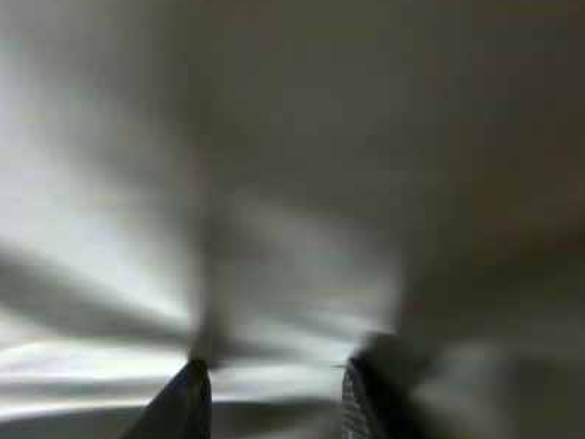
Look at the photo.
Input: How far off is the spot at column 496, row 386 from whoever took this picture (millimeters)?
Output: That's 97 millimeters.
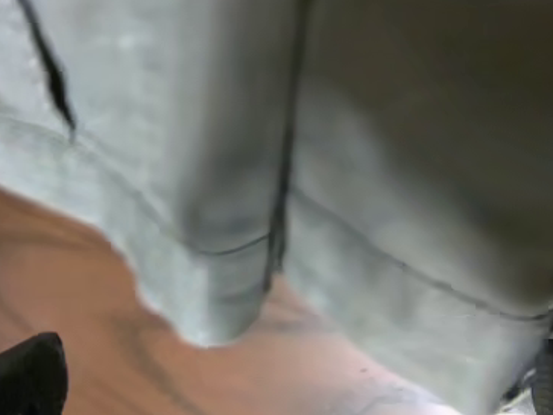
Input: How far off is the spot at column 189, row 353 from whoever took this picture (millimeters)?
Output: That's 204 millimeters.
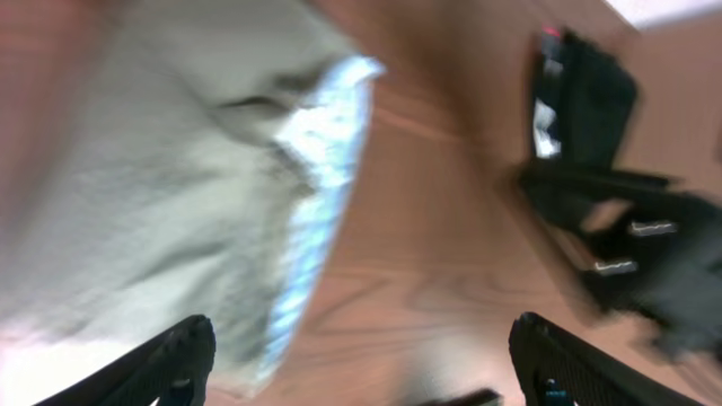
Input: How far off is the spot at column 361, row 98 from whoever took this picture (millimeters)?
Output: That's 397 millimeters.
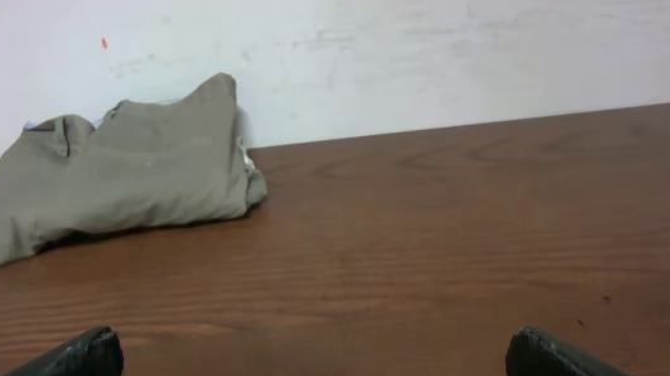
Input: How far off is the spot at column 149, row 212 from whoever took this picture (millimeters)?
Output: That's 412 millimeters.
